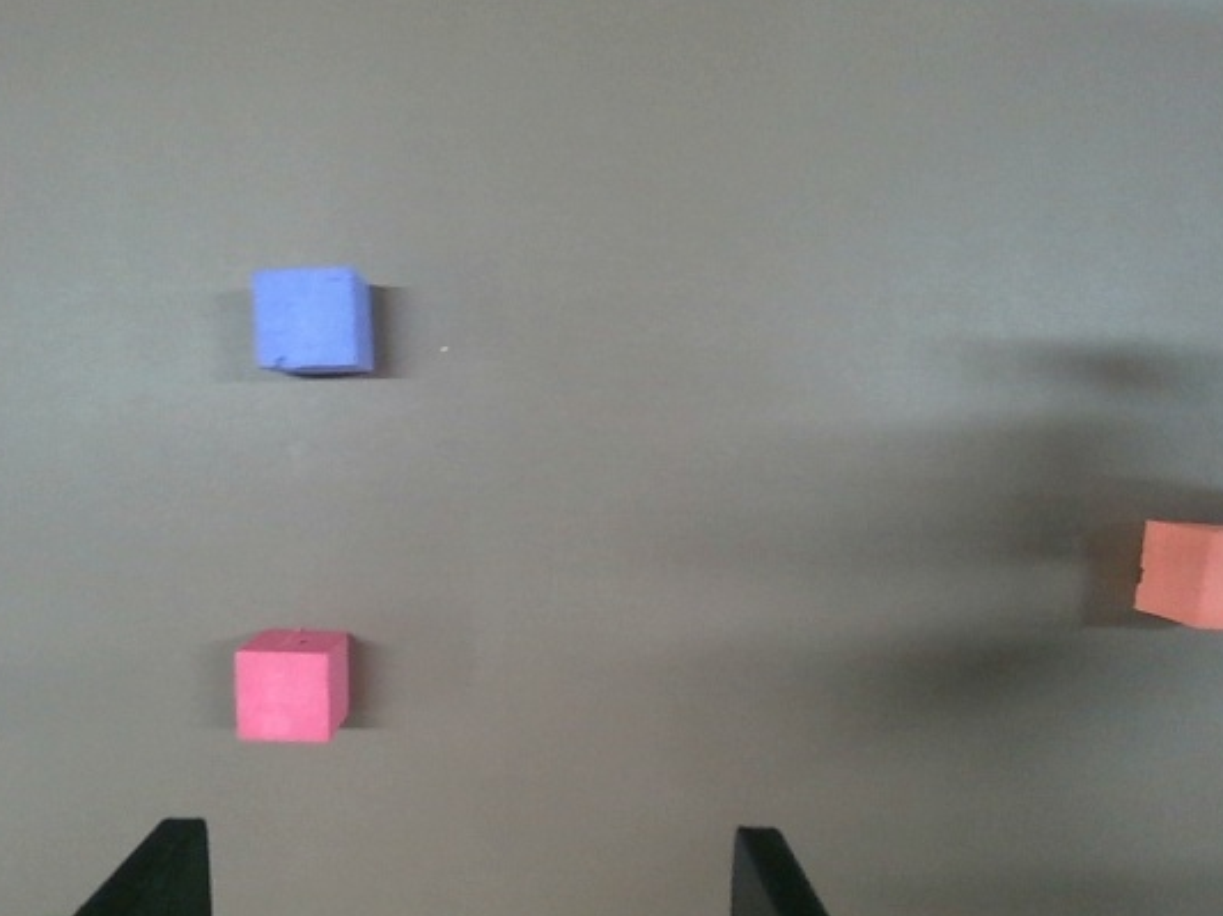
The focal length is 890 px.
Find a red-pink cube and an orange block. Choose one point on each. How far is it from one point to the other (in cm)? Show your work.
Red-pink cube: at (294, 687), depth ≈ 56.9 cm
Orange block: at (1194, 577), depth ≈ 56.1 cm
Gap across the image ≈ 57.8 cm
Depth gap = 56.9 − 56.1 = 0.8 cm
Distance = √(gap across the image² + depth gap²) = √(57.8² + 0.8²) = 57.8 cm
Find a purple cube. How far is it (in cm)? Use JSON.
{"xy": [315, 322], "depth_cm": 54.2}
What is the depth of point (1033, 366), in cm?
59.8
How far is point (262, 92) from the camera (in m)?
0.582
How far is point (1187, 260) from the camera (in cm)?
58.9
